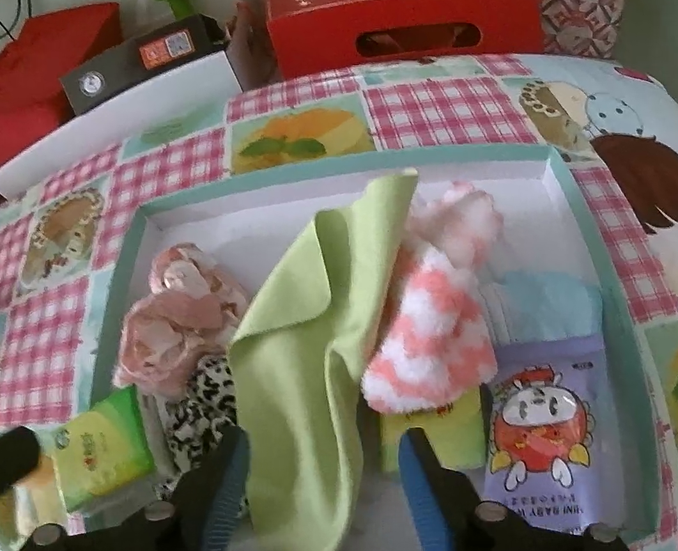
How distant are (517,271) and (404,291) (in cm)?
8.8

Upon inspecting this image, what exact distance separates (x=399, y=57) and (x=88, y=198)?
36.4cm

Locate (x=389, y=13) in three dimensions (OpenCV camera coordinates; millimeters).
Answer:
(59, -299, 371)

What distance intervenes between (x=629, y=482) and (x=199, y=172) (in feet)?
1.184

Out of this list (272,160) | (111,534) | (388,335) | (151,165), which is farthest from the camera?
(151,165)

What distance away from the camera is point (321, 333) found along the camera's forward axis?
6.29 inches

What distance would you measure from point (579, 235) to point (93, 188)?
0.409 metres

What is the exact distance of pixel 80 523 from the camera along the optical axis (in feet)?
0.570

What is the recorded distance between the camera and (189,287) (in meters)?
0.196

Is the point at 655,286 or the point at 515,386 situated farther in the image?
the point at 655,286

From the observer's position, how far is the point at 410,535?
0.492 feet

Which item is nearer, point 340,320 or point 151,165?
point 340,320

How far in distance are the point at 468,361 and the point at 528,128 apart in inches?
8.97

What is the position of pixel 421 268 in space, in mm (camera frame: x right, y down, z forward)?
(28, -3, 131)

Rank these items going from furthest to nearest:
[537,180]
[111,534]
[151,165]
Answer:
[151,165] > [537,180] > [111,534]

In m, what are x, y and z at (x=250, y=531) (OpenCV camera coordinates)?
(-0.043, 0.125, 0.161)

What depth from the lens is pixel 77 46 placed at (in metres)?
0.389

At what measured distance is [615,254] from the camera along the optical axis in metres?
0.206

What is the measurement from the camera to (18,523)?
175 millimetres

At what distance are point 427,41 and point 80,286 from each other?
436 millimetres

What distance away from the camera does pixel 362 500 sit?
0.162m

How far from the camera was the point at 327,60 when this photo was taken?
0.399 meters
